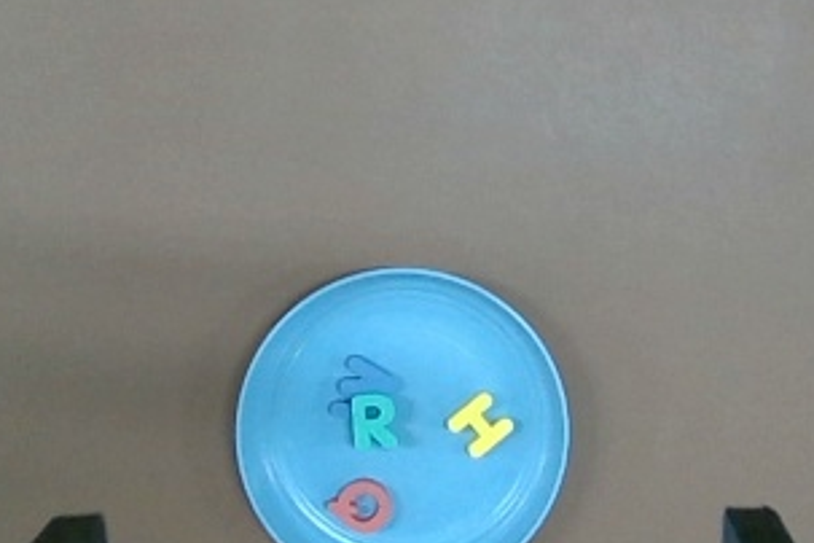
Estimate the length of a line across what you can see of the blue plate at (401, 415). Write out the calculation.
Actual span ≈ 19.7 cm
Opposite edges: (237, 434), (568, 434)
Span in the image = 568 - 237 = 331 px
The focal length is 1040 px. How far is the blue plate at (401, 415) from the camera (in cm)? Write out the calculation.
Distance from the camera = focal length · actual span / span in the image = 1040 · 19.7 / 331 = 61.9 cm
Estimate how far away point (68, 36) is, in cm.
63.5
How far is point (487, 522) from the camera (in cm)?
63.1
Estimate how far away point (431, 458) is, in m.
0.635
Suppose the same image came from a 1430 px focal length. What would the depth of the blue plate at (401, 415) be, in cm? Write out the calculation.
Distance from the camera = focal length · actual span / span in the image = 1430 · 19.7 / 331 = 85.1 cm
